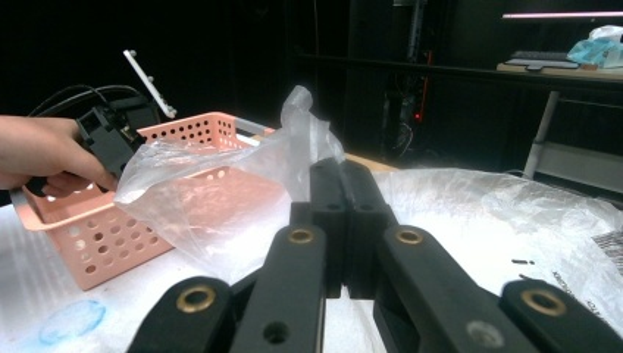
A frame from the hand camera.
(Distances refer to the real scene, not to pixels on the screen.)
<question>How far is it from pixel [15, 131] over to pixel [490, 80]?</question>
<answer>105.2 cm</answer>
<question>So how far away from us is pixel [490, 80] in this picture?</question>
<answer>93.3 cm</answer>
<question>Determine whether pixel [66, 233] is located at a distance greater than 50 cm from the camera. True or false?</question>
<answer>false</answer>
